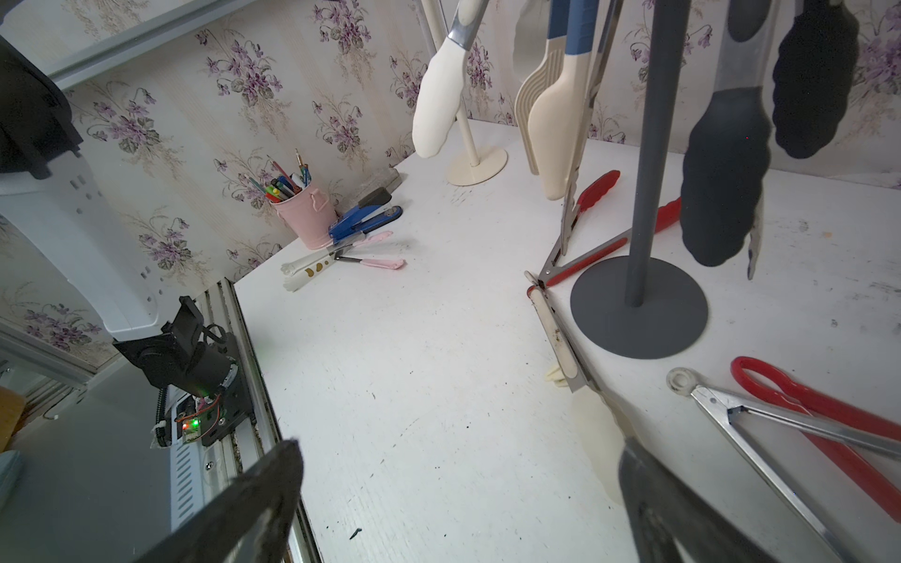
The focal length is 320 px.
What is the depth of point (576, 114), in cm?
20.9
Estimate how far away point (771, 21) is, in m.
0.130
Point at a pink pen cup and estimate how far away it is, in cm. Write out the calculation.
Pixel: (308, 214)
Edges: (291, 228), (332, 206)
Size in pixels = √((332 - 291)² + (228 - 206)²) = 47 px
Actual size ≈ 9.0 cm
Distance = focal length × actual size / size in pixels = 320 × 9.0 / 47 = 61.3 cm
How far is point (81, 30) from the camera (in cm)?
48.5
